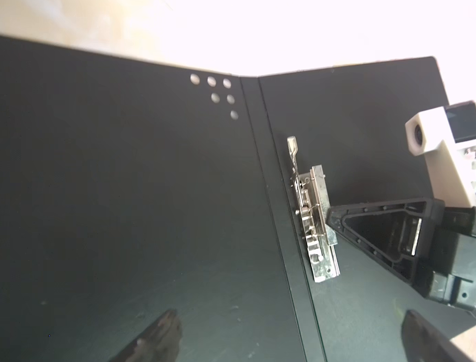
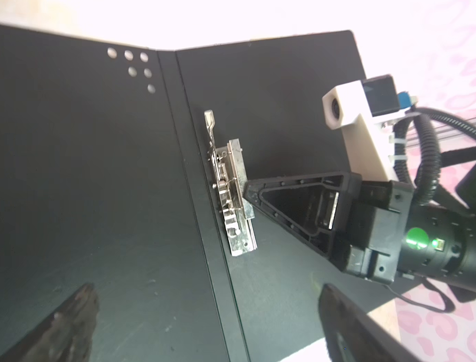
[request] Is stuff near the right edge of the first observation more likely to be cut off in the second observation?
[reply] no
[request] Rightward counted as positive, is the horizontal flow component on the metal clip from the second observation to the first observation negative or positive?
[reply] positive
